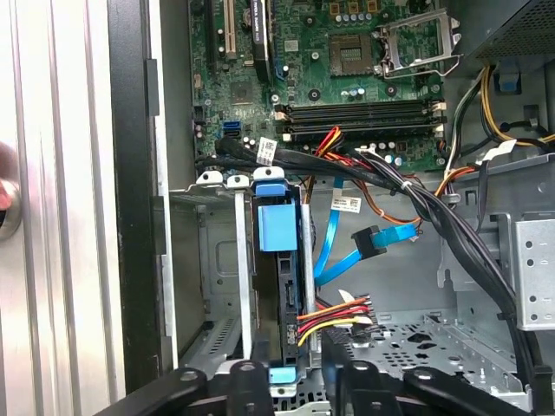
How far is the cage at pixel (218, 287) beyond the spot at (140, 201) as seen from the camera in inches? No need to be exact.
About 7 inches.
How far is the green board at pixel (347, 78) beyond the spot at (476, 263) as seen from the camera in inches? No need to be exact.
About 5 inches.
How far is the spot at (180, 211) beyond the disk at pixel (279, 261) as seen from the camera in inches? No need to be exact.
About 4 inches.
